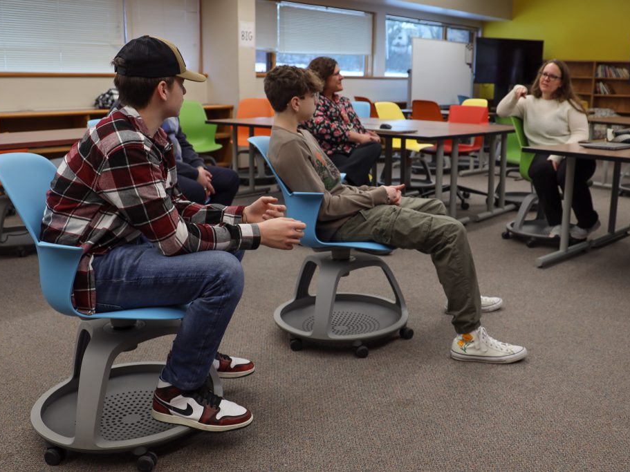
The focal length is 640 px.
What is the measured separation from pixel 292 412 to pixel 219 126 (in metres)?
5.30

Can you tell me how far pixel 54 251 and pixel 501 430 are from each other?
1.30 meters

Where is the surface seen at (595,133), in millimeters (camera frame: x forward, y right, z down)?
(7440, 3301, -1211)

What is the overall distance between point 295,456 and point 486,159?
6.19 m

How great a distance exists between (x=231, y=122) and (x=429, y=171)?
181 cm

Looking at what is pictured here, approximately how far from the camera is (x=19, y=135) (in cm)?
390

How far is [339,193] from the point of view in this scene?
2516 millimetres

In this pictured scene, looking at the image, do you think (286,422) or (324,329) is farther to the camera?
(324,329)

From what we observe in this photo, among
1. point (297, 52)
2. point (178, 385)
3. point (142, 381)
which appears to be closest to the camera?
point (178, 385)

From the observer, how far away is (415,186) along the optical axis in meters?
5.30

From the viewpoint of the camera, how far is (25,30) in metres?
5.65

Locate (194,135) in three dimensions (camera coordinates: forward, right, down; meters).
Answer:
(5.68, -1.07, -0.89)

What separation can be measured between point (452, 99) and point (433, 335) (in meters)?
7.70

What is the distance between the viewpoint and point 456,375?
7.17 feet

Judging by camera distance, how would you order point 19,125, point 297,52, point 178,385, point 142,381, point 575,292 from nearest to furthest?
1. point 178,385
2. point 142,381
3. point 575,292
4. point 19,125
5. point 297,52

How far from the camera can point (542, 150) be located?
3.39 metres

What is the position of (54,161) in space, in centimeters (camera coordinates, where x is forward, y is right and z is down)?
(455, -184, -53)

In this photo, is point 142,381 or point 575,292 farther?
point 575,292

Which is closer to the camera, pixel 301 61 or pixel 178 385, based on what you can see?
pixel 178 385

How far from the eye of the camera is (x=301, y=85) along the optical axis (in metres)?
2.42

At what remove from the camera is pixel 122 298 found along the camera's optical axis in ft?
5.22

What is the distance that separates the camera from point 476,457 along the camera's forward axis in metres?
1.69

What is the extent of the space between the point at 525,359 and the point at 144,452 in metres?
1.38
